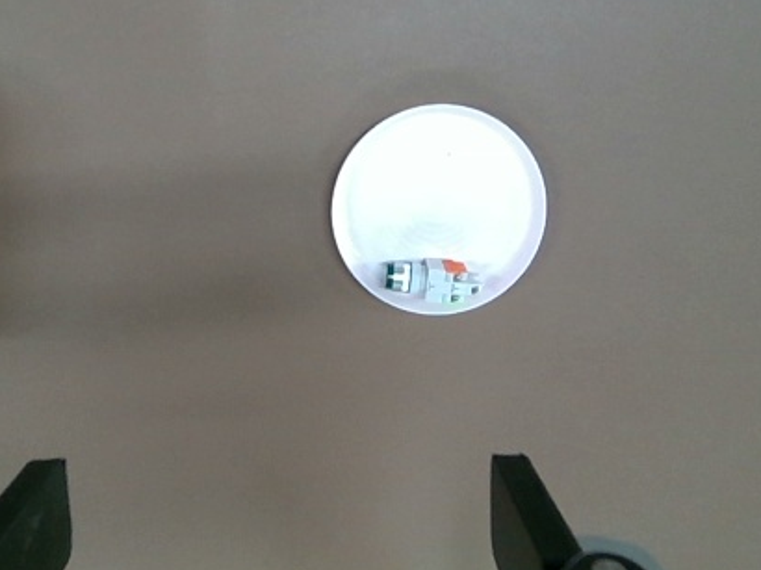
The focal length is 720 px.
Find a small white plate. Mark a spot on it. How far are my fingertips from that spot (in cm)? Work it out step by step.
Where the fingertips would meet: at (279, 470), depth: about 16.4 cm
Small white plate: at (440, 182), depth: about 62.9 cm
Forward = object depth - fingertip depth = 62.9 - 16.4 = 46.5 cm
Right of the fingertips: about 11.0 cm
Down from the fingertips: about -8.3 cm
Straight-line distance = sqrt(forward^2 + right^2 + down^2) = sqrt(46.5^2 + 11.0^2 + (-8.3)^2) = 48.5 cm
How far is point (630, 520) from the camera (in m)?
0.69
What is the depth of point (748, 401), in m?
0.67
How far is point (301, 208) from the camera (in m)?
0.64
